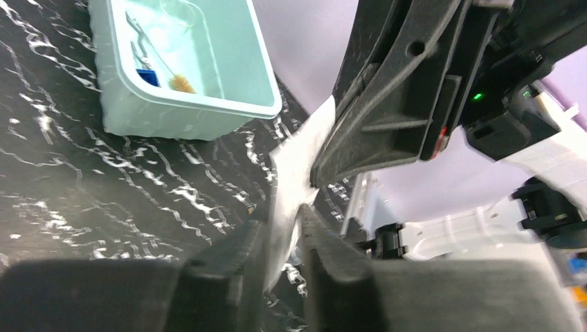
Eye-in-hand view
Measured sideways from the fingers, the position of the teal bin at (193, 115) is 11.4 cm left.
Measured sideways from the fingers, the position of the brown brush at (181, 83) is 17.1 cm left.
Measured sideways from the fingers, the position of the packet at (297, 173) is 0.6 cm right.
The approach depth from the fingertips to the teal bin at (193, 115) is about 20.3 cm.
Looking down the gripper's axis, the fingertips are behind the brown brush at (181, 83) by 33.6 cm.
